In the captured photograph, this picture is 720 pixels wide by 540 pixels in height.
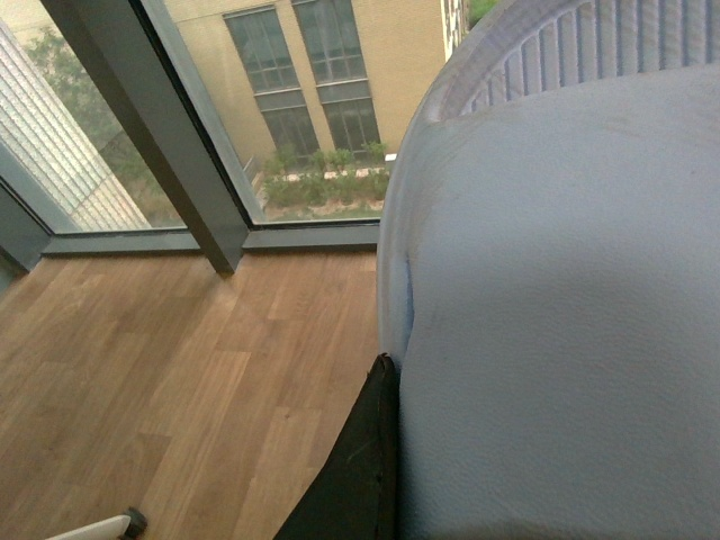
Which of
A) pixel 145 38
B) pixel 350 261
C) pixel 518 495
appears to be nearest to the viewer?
pixel 518 495

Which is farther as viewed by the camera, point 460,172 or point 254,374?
point 254,374

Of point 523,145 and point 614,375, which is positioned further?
point 523,145

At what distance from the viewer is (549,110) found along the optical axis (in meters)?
0.099

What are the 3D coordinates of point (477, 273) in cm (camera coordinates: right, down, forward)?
(2.2, 0.0, 8.3)

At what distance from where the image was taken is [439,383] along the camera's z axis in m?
0.076

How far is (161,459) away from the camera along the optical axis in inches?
35.43

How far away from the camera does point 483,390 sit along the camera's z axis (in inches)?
2.90

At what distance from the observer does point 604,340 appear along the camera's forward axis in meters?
0.071

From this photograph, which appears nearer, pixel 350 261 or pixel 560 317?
pixel 560 317

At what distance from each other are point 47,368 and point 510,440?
1432mm

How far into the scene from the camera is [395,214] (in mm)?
108

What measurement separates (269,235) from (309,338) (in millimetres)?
391

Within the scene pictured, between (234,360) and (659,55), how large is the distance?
3.351 ft

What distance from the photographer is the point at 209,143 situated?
1.130m

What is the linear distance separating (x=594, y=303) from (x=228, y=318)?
113.1 centimetres

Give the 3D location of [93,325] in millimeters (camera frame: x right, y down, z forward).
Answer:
(-756, 140, 1268)

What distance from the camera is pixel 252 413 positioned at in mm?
924

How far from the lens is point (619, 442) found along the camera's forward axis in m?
0.066

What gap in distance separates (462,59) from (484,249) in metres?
0.066

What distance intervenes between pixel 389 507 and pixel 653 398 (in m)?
0.043

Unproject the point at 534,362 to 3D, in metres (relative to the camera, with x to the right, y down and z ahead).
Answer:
(0.028, 0.014, 0.073)

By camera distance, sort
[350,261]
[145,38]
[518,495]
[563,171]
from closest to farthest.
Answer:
[518,495]
[563,171]
[145,38]
[350,261]
